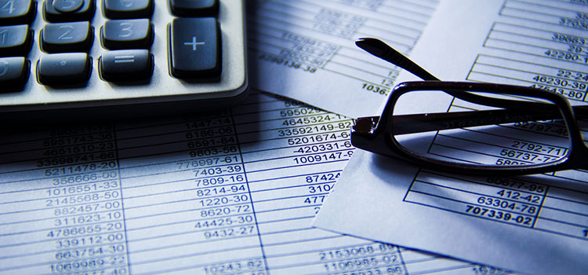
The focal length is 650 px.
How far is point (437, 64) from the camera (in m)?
0.208
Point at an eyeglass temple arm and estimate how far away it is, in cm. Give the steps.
Location: (426, 75)
Endpoints: (355, 41), (543, 108)
Size in the image = √((543 - 355)² + (108 - 41)²) = 200 px
Physical size ≈ 5.7 cm
Distance from the camera = focal length · physical size / size in the image = 650 · 5.7 / 200 = 18.5 cm
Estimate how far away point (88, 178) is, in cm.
18.7
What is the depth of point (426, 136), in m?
0.189
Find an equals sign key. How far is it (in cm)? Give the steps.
Location: (126, 65)
Endpoints: (99, 66), (152, 64)
Size in the image = √((152 - 99)² + (66 - 64)²) = 53 px
Physical size ≈ 1.5 cm
Distance from the camera = focal length · physical size / size in the image = 650 · 1.5 / 53 = 18.4 cm
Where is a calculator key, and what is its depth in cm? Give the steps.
Location: (194, 49)
Endpoints: (190, 18), (199, 79)
Size in the image = √((199 - 190)² + (79 - 18)²) = 62 px
Physical size ≈ 1.8 cm
Distance from the camera = focal length · physical size / size in the image = 650 · 1.8 / 62 = 18.9 cm
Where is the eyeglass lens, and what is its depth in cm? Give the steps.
Location: (480, 130)
Endpoints: (392, 120), (569, 141)
Size in the image = √((569 - 392)² + (141 - 120)²) = 178 px
Physical size ≈ 5.1 cm
Distance from the camera = focal length · physical size / size in the image = 650 · 5.1 / 178 = 18.6 cm
